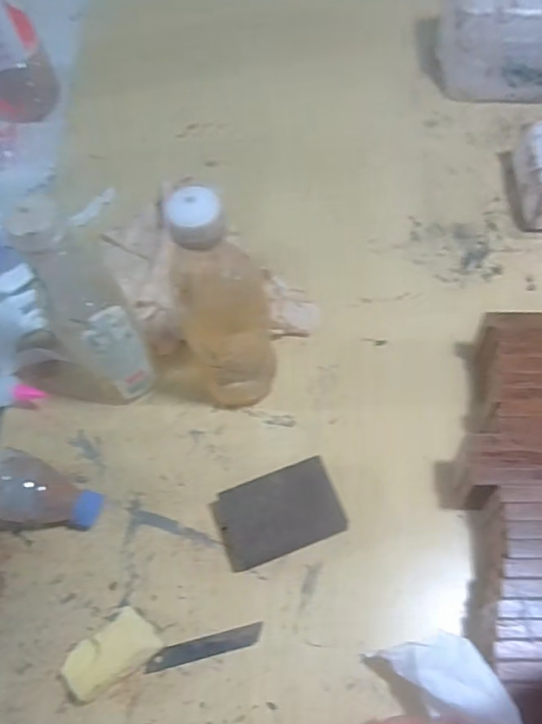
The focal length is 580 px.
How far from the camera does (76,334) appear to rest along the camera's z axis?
0.515 m

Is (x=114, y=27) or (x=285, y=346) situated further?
(x=114, y=27)

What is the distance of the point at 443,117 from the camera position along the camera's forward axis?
2.526 feet

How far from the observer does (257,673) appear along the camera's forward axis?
43.9 cm

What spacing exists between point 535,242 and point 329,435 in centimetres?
32.6

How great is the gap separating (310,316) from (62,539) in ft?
1.057

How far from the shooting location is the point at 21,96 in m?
0.828

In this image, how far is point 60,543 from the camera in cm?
51.7

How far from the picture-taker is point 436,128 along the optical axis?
758 millimetres

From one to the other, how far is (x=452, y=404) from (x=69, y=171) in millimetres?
505

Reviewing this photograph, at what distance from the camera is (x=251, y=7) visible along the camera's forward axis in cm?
100.9

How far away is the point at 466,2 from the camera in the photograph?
71.7 cm

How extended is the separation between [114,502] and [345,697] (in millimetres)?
269

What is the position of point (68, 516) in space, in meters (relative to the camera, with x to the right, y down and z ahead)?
(-0.171, 0.141, 0.503)

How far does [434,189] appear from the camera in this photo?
2.333 ft

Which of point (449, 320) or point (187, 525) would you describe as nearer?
point (187, 525)

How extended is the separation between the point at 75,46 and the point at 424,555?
0.833 metres

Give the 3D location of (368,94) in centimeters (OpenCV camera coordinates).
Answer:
(12.8, -30.3, 80.5)

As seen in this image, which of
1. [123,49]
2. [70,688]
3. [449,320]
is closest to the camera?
[70,688]

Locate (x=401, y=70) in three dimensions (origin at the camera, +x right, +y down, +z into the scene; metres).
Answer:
(0.172, -0.337, 0.820)

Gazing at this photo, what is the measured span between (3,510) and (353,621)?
0.309 meters

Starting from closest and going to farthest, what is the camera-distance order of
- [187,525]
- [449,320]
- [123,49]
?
1. [187,525]
2. [449,320]
3. [123,49]

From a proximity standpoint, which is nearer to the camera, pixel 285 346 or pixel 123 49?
pixel 285 346
